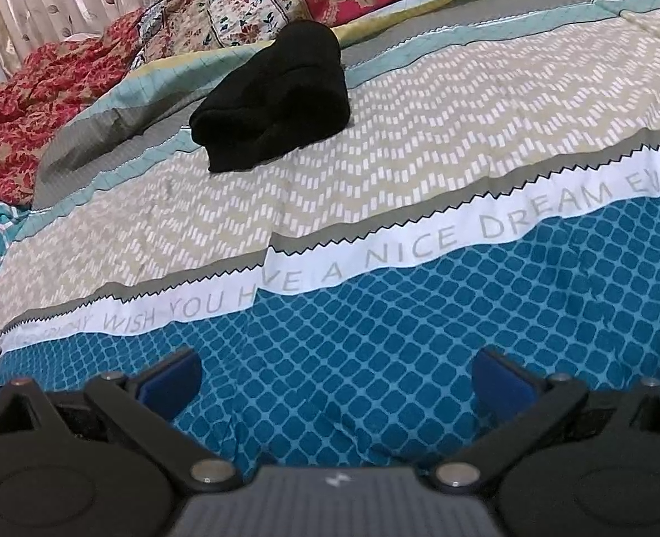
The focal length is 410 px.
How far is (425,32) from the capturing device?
490 mm

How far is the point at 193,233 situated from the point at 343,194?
14.9cm

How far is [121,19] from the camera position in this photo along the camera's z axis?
84.8cm

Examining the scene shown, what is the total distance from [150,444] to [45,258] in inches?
23.51

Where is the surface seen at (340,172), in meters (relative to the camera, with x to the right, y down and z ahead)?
(0.009, -0.080, 0.341)

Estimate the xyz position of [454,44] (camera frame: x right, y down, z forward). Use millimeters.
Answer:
(148, -267, 431)

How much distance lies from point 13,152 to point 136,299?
2.404 ft

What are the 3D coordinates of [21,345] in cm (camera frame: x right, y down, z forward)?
(-35.8, 9.1, 38.0)

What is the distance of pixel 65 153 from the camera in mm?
689

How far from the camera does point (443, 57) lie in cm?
41.8

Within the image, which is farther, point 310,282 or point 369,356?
point 310,282

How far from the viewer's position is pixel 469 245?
0.749 feet

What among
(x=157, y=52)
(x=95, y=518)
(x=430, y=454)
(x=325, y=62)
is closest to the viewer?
(x=95, y=518)

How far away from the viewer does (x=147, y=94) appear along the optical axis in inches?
24.20

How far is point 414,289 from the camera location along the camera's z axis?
0.736 ft

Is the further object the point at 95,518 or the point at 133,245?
the point at 133,245

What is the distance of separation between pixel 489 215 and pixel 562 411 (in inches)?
7.21

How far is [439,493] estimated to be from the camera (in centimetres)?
5.6

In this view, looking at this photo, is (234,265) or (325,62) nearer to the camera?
(234,265)

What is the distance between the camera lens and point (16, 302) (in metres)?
0.470

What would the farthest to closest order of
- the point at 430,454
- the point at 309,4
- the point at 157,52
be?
the point at 157,52, the point at 309,4, the point at 430,454

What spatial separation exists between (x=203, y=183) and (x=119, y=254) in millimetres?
122
